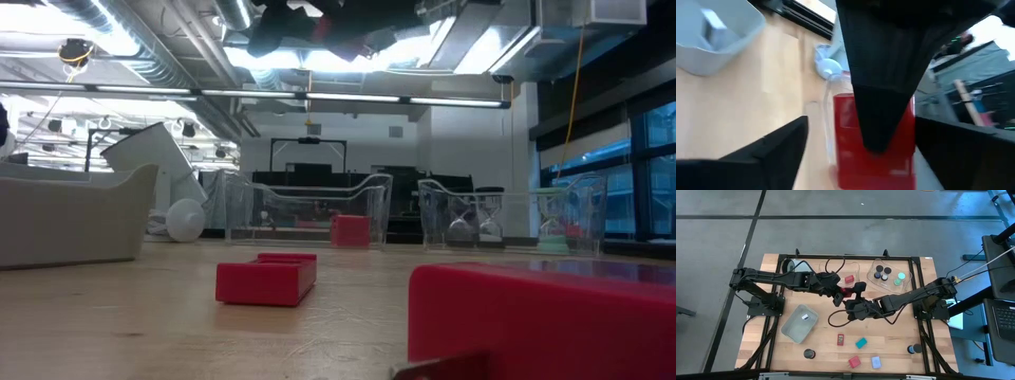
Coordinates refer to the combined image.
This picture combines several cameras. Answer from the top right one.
Distance from the fingertips to the red block at column 845, row 131: 0.015 m.
